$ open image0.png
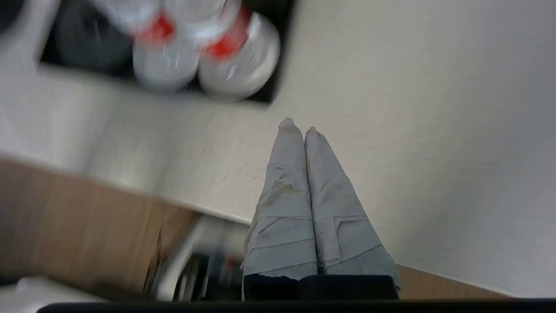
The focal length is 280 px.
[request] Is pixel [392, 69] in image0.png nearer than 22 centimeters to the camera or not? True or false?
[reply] false
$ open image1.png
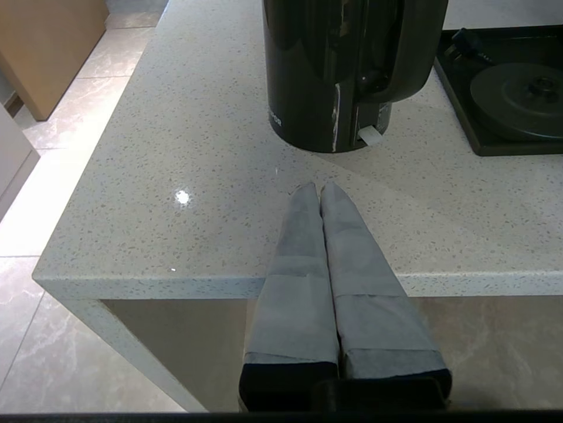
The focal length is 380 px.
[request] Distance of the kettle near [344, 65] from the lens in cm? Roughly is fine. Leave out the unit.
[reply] 32
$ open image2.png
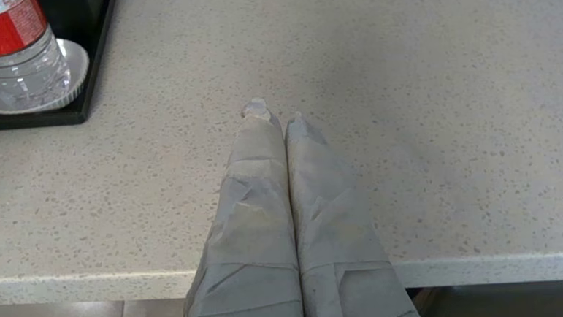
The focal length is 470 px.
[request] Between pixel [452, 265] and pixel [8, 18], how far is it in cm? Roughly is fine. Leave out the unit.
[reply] 34
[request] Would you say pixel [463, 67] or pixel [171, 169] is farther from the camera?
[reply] pixel [463, 67]
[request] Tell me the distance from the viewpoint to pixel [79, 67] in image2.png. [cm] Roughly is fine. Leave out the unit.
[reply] 37
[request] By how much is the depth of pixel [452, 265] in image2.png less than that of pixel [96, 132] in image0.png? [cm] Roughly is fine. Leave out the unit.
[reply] 6
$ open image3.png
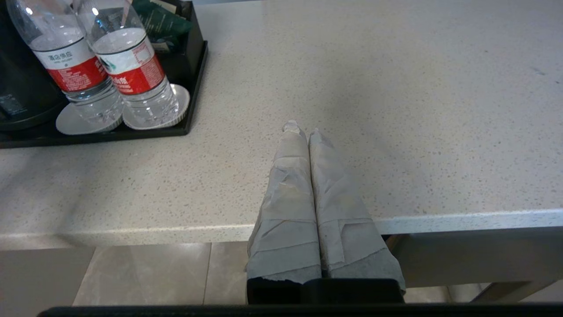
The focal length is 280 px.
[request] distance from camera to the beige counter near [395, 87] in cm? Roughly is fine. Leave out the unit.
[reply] 40
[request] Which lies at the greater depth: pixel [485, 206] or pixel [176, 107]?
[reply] pixel [176, 107]
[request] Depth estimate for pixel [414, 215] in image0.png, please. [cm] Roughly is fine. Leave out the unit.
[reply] 27
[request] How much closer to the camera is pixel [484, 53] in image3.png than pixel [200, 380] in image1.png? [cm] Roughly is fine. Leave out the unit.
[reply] 24
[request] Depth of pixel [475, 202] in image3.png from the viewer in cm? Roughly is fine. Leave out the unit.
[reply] 28
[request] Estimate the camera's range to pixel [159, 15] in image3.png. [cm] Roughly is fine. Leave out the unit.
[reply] 41
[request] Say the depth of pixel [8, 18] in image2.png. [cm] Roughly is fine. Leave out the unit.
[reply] 33
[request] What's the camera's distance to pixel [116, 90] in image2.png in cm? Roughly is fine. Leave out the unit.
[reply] 37
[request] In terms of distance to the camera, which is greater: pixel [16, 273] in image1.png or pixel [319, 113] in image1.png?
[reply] pixel [16, 273] in image1.png
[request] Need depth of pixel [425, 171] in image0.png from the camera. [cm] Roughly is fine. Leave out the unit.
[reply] 28
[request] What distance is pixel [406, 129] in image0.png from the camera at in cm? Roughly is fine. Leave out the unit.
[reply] 30
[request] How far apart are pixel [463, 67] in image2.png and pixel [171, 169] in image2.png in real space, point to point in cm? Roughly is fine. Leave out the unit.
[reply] 25
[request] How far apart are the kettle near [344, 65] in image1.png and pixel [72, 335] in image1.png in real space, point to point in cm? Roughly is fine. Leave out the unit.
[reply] 139
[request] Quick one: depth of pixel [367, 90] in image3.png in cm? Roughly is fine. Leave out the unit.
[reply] 40
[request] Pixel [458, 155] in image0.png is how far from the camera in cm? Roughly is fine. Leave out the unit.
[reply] 29
